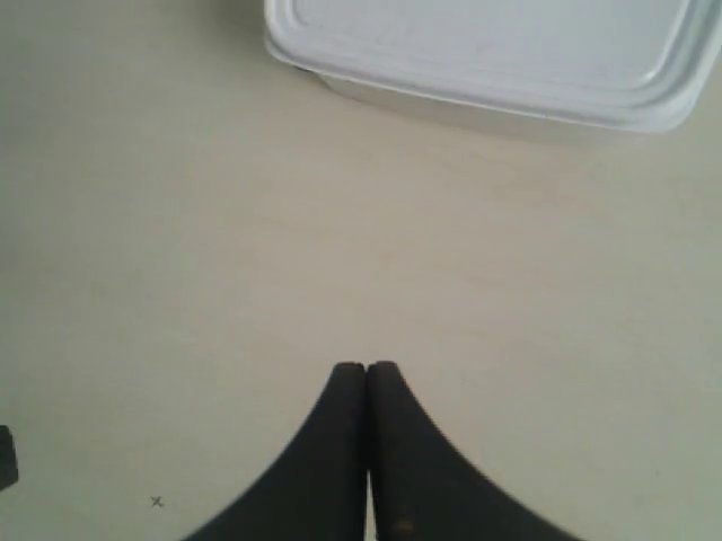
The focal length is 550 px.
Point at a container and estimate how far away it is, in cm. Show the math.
Position in the image: (485, 51)
Edge pixels: (305, 71), (712, 71)
Apparent size = 712 - 305 = 407 px
Physical size ≈ 16.6 cm
Distance = focal length × physical size / apparent size = 550 × 16.6 / 407 = 22.4 cm
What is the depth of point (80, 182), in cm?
37.8
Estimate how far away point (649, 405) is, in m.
0.262
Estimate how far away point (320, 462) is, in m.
0.079
